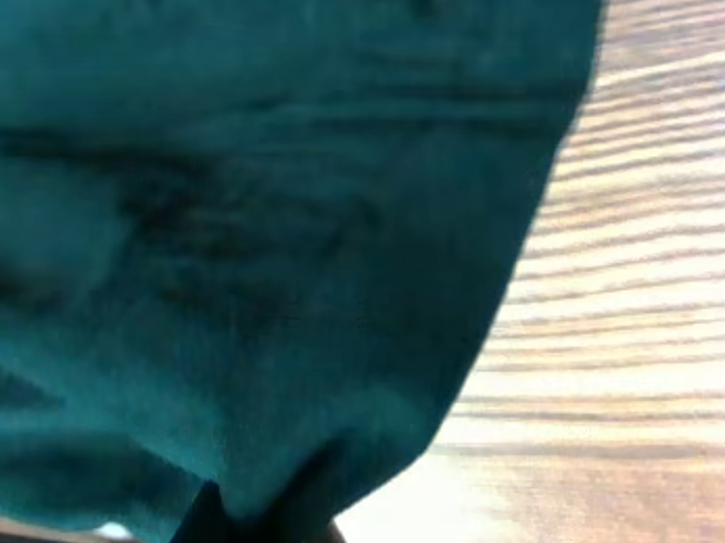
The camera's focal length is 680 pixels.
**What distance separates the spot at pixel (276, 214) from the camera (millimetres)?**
That's 237 millimetres.

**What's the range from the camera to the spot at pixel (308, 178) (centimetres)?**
Roughly 23.4 centimetres.

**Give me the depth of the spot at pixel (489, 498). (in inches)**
The camera is 12.0 inches from the spot at pixel (489, 498).

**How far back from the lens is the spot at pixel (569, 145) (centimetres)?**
Around 23.0 centimetres.

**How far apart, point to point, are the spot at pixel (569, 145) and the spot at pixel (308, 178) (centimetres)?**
It's about 8.5 centimetres.

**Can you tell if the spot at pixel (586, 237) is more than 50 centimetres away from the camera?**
nope

